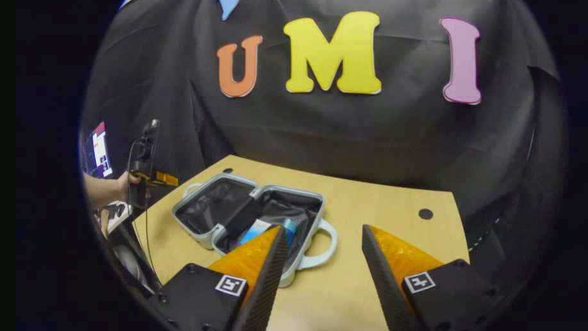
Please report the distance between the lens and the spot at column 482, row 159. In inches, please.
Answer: Somewhere near 22.3 inches.
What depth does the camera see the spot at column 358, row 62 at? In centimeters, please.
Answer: It's roughly 64.8 centimeters from the lens.
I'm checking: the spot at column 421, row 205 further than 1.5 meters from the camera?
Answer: No.
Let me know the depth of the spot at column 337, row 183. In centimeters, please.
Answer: I'd estimate 82.2 centimeters.
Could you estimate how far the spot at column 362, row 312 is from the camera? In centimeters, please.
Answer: It's about 32.3 centimeters away.
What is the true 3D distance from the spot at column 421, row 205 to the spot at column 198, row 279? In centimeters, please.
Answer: I get 73.0 centimeters.
